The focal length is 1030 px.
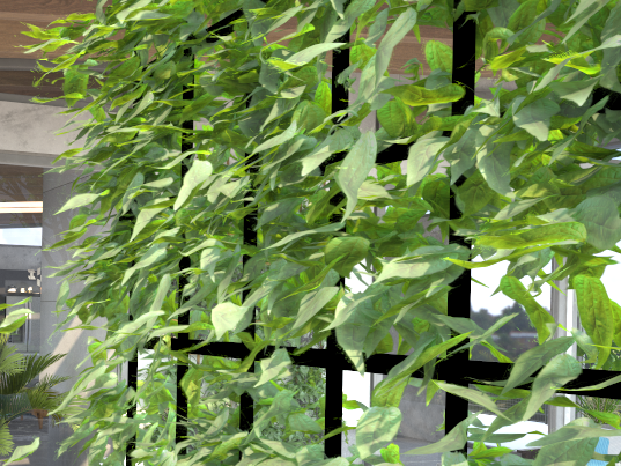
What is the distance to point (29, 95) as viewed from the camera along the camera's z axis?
681 centimetres

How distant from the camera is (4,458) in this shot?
6550 millimetres

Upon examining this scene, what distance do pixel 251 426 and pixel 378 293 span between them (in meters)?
0.38

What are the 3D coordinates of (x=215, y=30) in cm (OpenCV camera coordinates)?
(-12, -24, 126)

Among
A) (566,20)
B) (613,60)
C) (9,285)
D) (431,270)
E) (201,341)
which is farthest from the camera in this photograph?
(9,285)

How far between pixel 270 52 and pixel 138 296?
0.50 metres

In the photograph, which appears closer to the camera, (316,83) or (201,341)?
(316,83)

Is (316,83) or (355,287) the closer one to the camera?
(316,83)

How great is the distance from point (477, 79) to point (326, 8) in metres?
0.17

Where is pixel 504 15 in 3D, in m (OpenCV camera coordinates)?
(0.16, -0.18, 0.91)

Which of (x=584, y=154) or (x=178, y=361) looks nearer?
(x=584, y=154)

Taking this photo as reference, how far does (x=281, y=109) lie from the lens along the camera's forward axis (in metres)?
1.13

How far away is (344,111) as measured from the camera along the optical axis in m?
0.91

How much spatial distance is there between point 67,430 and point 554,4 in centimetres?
645

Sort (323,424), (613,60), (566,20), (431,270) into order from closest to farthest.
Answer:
(613,60)
(566,20)
(431,270)
(323,424)

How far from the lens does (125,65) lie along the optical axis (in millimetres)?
1417

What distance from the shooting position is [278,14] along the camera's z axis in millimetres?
1112

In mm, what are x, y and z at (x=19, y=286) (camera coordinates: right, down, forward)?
(-1938, 348, 6681)

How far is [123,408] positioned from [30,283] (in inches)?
213

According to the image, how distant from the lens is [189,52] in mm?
1432

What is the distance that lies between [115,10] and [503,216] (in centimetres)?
74

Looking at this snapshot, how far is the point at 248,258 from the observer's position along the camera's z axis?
1239 mm

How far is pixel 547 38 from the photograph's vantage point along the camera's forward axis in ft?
23.6
